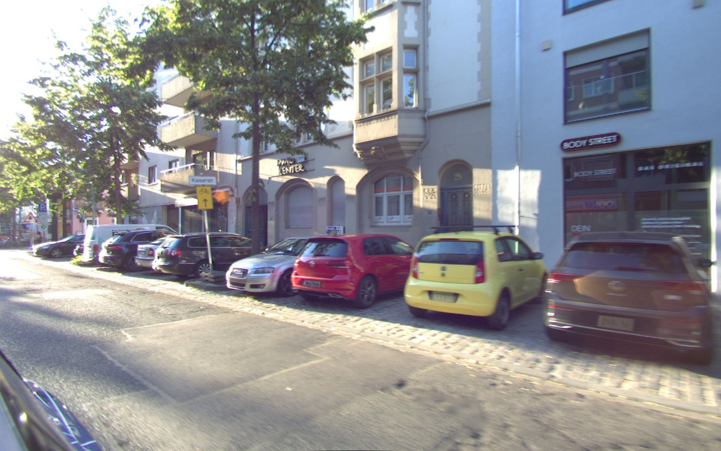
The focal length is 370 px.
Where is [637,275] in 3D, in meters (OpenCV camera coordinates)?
(3.10, 0.54, 4.11)

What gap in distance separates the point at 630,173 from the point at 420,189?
6164 mm

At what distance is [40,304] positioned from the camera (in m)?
8.01

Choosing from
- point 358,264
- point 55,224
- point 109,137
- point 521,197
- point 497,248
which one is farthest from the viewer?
point 55,224

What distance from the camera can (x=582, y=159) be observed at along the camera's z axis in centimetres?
1009

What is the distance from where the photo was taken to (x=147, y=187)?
29.7m

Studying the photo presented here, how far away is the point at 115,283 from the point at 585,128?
14801 millimetres

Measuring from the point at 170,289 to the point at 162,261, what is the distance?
1.48 meters

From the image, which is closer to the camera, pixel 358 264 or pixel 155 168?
pixel 358 264

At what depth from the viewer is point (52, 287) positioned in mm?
10995

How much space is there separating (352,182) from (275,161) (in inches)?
211

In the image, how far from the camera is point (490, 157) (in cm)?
1170

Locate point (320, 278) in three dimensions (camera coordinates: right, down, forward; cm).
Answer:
(-65, 100, 719)

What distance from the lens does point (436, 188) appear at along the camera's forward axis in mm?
12929

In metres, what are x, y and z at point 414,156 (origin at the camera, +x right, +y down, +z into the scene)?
(2.16, -2.35, 13.50)

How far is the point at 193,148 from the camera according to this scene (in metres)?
24.7

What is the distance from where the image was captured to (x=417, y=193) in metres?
13.6

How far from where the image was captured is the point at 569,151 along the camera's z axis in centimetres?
1033

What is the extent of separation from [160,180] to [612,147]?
2807 cm

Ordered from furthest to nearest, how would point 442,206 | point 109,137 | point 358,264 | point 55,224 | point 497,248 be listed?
point 55,224
point 109,137
point 442,206
point 358,264
point 497,248

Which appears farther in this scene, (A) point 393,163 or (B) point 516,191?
(A) point 393,163

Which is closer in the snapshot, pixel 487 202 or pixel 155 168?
pixel 487 202

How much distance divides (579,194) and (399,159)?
591cm
